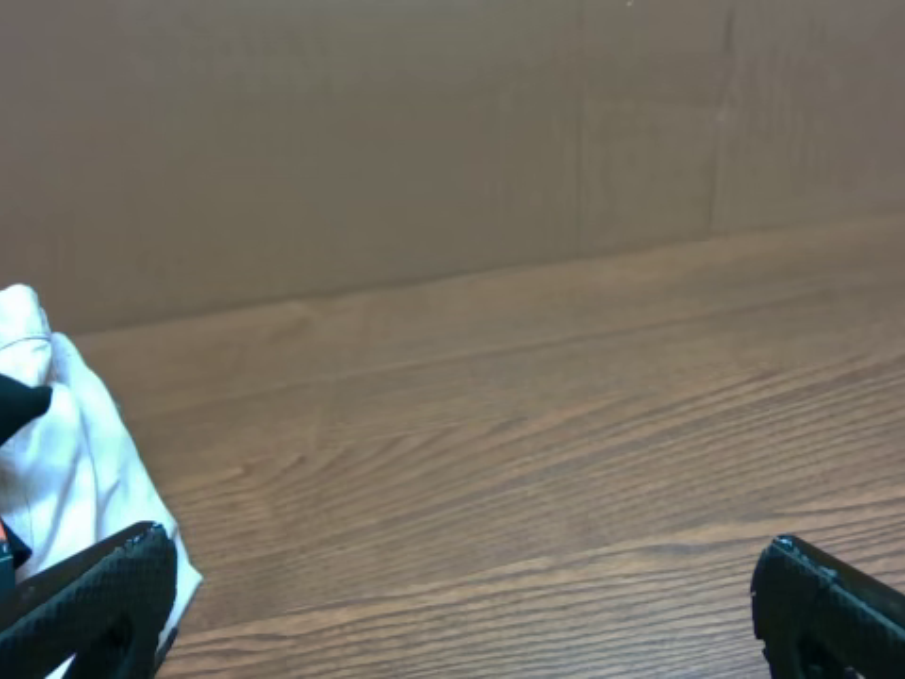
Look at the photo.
how far in front of the tool tip is the cream garment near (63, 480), along the approach
I need it in metres. Use a full sentence. Only counting the approach direction, the cream garment is forward of the fingertip plane by 0.167 m.
How should I move, left or right, to get my gripper in line with the cream garment? Use a full sentence. To center on the cream garment, the arm must translate left.
